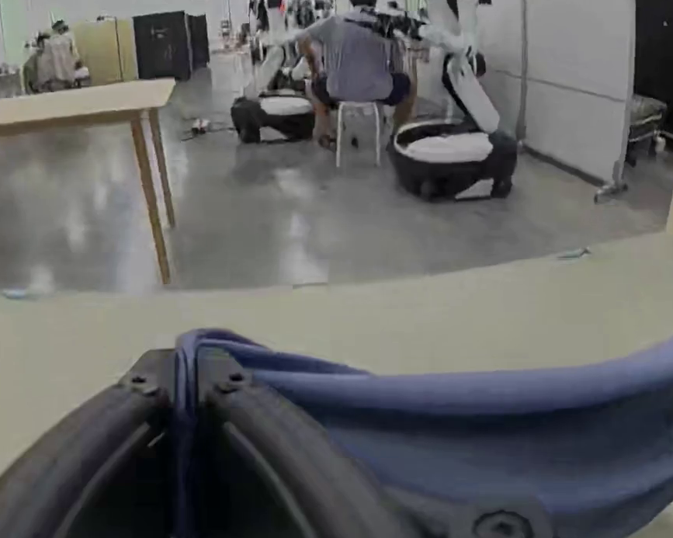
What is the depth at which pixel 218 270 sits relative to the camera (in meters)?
1.85

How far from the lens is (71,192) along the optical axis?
261.5cm

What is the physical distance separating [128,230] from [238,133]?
1.68m

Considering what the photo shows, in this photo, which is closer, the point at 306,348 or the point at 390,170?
the point at 306,348

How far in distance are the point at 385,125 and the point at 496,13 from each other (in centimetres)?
132.3

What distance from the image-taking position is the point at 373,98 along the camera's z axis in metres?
2.74

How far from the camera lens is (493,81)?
11.121 ft

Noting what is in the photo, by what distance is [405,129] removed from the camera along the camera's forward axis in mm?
2596

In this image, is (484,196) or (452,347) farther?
(484,196)

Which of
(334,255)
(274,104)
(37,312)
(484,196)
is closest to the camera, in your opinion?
(37,312)

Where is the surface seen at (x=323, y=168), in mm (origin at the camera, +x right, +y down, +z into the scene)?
(-79, -670, 2962)

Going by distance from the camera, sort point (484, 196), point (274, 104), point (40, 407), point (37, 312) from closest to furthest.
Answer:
point (40, 407)
point (37, 312)
point (484, 196)
point (274, 104)

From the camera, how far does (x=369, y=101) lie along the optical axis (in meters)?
2.75

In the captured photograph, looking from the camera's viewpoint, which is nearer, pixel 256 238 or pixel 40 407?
pixel 40 407

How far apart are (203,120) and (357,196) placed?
223.3 cm

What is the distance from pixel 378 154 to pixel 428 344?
2507mm

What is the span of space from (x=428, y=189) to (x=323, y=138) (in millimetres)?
1283

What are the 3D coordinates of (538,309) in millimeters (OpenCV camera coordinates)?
(408, 96, 859)

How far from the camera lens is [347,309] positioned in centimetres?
86.2

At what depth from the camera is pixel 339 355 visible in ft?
2.45

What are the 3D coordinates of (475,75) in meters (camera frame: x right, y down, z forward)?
(0.834, -1.000, 2.287)

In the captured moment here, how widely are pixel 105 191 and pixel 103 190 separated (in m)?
0.05

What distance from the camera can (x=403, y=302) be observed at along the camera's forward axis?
2.913ft
